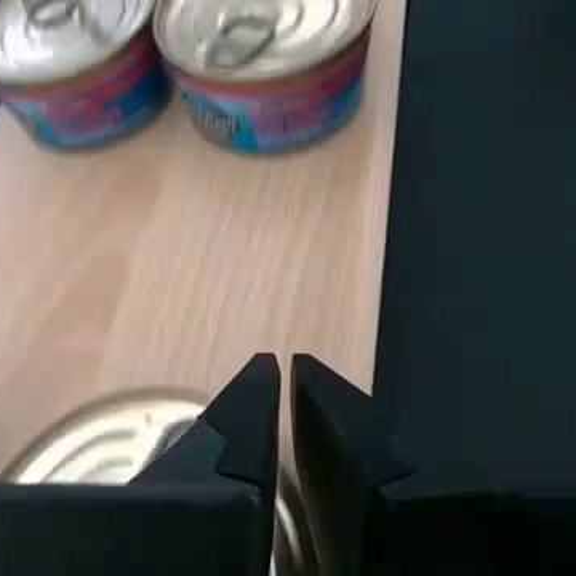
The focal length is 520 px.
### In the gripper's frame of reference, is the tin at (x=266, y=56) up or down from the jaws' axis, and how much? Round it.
7 centimeters up

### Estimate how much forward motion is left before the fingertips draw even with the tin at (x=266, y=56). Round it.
11 centimeters

